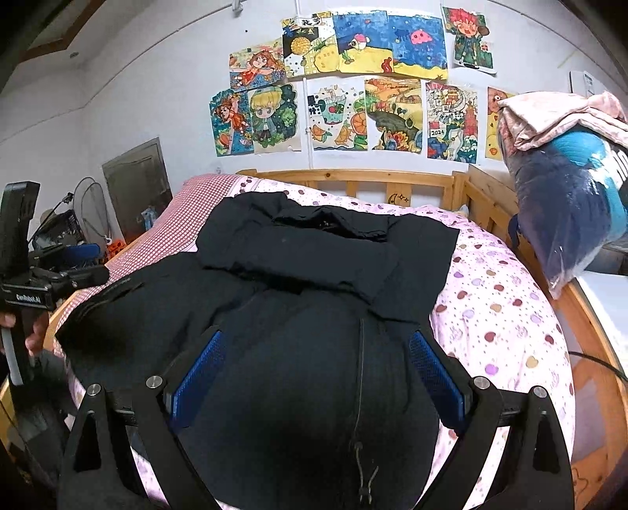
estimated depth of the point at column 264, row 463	0.13 m
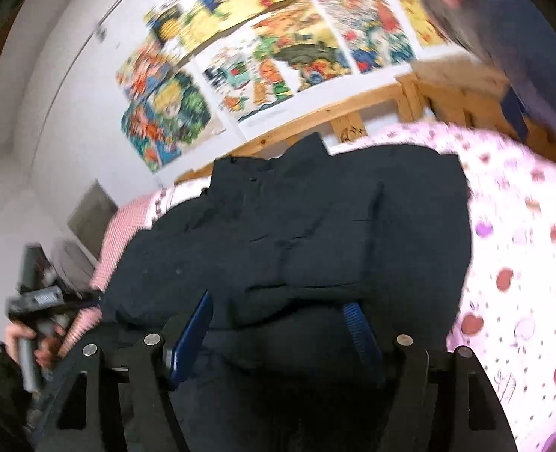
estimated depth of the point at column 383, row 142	0.38 m
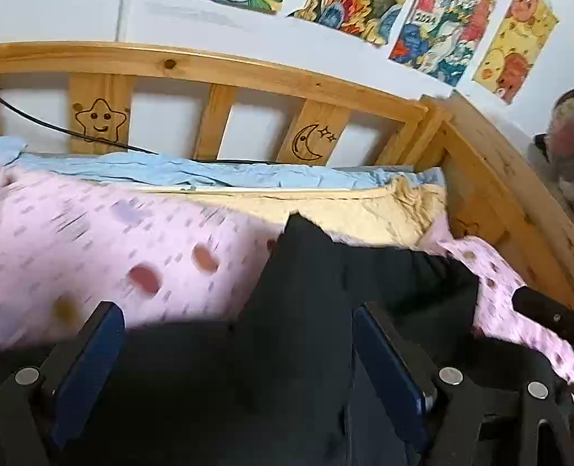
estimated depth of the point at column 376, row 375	0.09 m
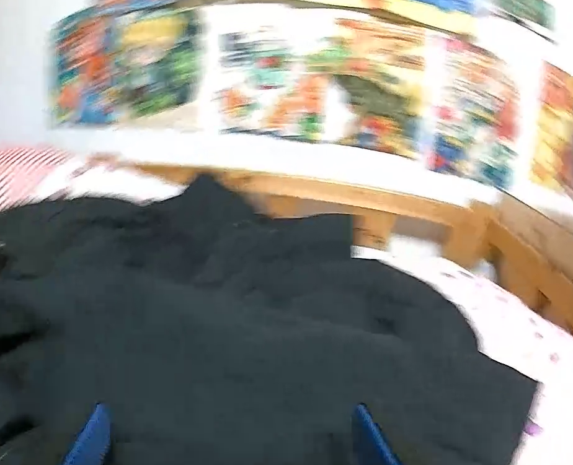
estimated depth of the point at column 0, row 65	1.00 m
